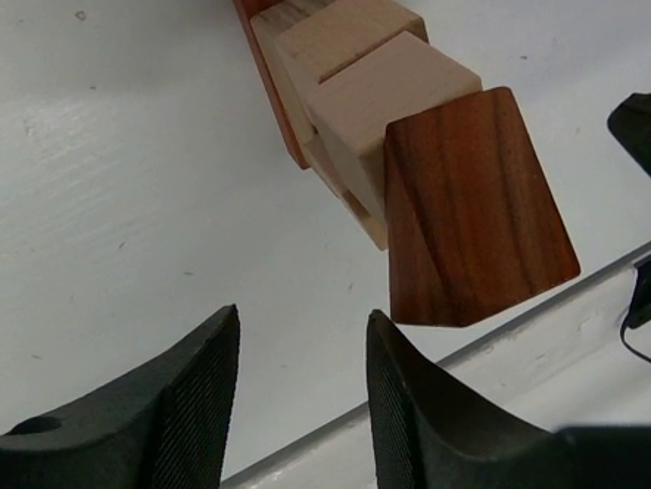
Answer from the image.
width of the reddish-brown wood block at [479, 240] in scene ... 3.4 cm
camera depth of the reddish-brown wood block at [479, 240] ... 11.2 cm
